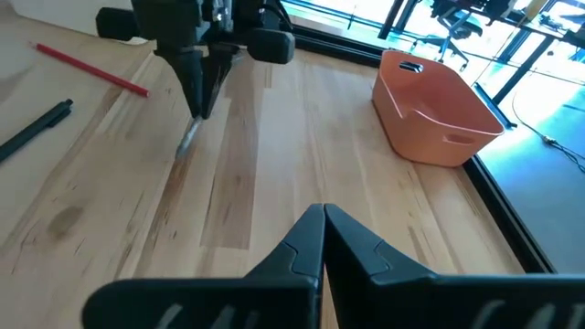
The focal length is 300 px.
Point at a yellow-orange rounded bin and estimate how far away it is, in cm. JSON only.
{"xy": [415, 120], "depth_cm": 38.1}
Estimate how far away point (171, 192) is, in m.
0.286
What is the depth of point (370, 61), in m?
0.625
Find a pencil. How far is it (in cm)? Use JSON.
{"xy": [46, 49], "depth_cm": 37.6}
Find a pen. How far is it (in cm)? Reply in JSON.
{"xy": [51, 118], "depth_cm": 30.0}
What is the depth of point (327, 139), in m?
0.412
